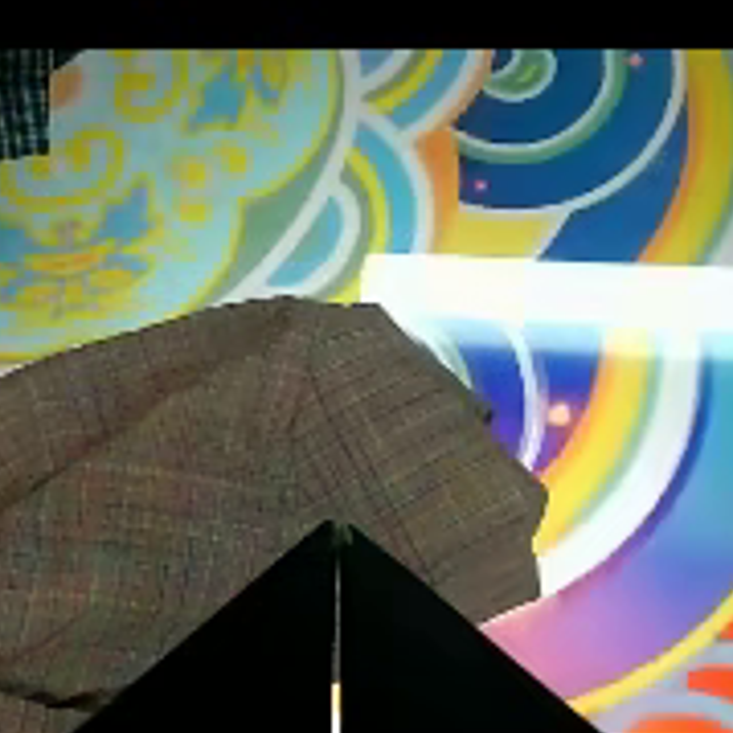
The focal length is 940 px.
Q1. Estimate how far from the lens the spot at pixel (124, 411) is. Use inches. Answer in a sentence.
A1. In camera coordinates, the spot at pixel (124, 411) has a depth of 22.3 inches.

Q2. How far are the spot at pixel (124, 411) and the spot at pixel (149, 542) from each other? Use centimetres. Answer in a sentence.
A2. The direct distance between the spot at pixel (124, 411) and the spot at pixel (149, 542) works out to 8.6 centimetres.

